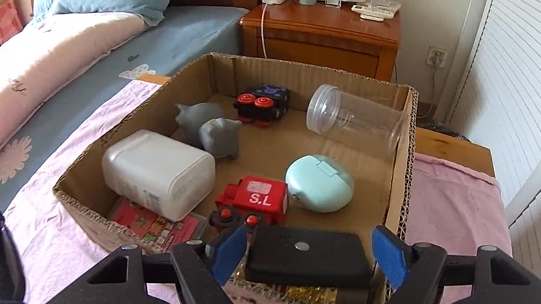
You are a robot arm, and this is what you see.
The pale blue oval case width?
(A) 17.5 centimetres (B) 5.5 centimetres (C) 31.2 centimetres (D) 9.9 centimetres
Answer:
B
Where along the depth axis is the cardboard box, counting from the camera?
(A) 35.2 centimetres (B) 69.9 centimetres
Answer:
A
